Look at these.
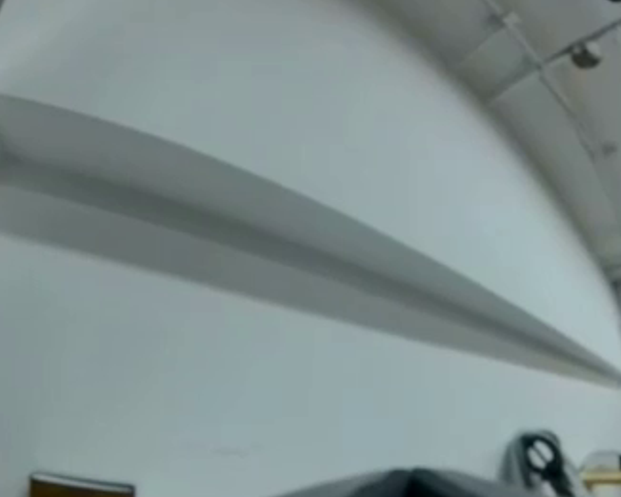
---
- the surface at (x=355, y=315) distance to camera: 648 millimeters.
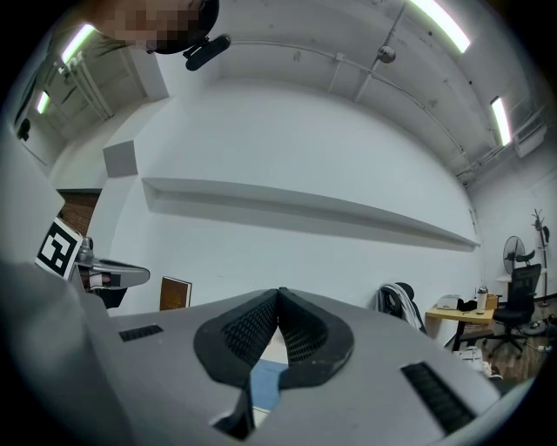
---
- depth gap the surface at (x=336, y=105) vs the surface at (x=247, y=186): 390 millimeters.
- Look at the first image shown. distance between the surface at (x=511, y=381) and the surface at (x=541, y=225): 977 millimeters.
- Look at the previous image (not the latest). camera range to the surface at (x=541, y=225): 1288 millimeters.
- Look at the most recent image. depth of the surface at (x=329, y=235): 718 millimeters.
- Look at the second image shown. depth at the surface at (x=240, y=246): 644 millimeters.
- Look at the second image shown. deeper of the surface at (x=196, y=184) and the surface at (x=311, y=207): The surface at (x=311, y=207).
